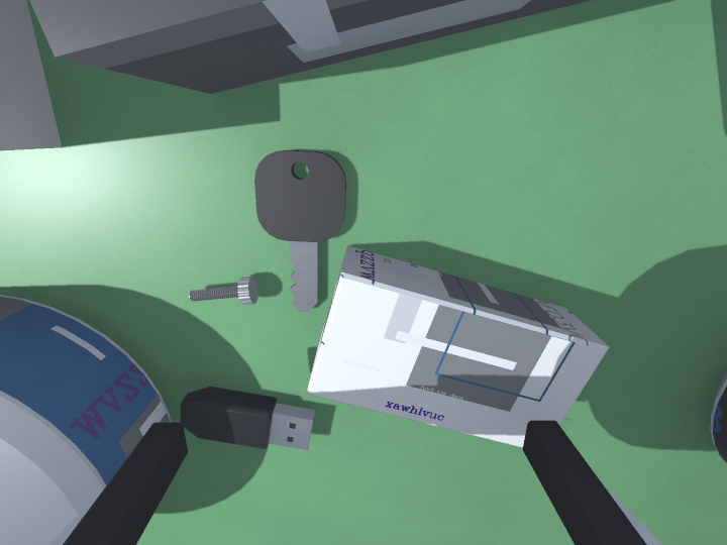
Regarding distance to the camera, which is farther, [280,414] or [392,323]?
[280,414]

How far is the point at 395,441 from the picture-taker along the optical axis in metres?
0.116

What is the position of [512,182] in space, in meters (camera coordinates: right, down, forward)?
(0.035, -0.022, 0.086)

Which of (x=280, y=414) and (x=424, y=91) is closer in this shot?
(x=424, y=91)

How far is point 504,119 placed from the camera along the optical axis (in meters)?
0.081

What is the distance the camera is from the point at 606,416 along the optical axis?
111 mm

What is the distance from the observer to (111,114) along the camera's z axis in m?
0.083

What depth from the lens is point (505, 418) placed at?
8.6 centimetres

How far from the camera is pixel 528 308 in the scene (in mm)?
88

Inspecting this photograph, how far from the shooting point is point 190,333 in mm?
103

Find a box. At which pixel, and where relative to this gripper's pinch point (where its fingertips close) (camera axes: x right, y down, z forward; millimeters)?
(449,350), offset (20, -19, 0)

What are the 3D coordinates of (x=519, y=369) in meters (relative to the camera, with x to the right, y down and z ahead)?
(0.035, 0.022, 0.081)

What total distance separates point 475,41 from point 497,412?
82 millimetres

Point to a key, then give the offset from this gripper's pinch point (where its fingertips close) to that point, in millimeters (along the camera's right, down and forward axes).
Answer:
[301,211], offset (-13, -51, 7)

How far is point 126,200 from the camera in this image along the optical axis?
0.090 metres

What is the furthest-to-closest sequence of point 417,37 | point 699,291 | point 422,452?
point 422,452 → point 699,291 → point 417,37

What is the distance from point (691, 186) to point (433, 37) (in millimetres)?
70

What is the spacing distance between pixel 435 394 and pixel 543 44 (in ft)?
0.260

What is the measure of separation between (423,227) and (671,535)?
0.482 ft

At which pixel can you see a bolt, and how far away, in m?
(243, 291), 0.091 m

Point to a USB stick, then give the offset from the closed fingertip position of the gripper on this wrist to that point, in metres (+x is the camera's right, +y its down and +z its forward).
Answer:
(245,419), offset (-0.032, 0.006, 0.024)
